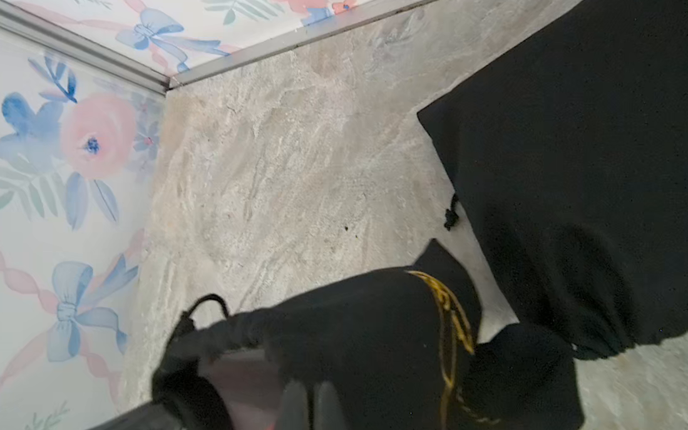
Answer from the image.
Prompt: What's the z-distance of the surface at (476, 215) from the camera? Answer in inches.
Response: 12.5 inches

Prompt: Distance from the surface at (482, 44) to the surface at (648, 328)? Answer in inches.
Response: 10.6 inches

Prompt: How far is the surface at (91, 114) from where the picture was taken? Answer in inches.
Response: 26.4 inches

Prompt: camera to the surface at (648, 328) longer than camera to the surface at (7, 146)? Yes or no?
Response: No

